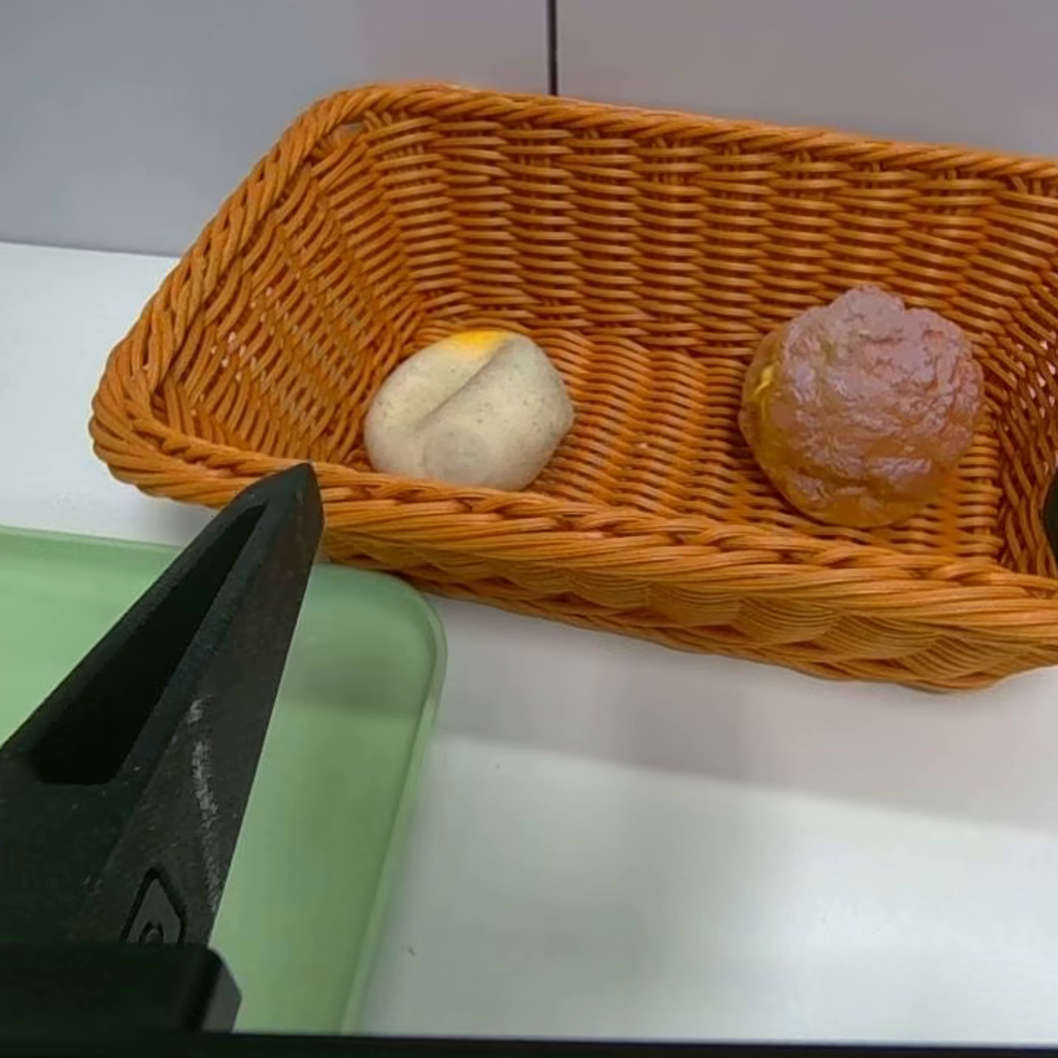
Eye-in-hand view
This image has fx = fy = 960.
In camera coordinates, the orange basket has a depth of 35 cm.
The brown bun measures 7 cm across.
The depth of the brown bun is 28 cm.
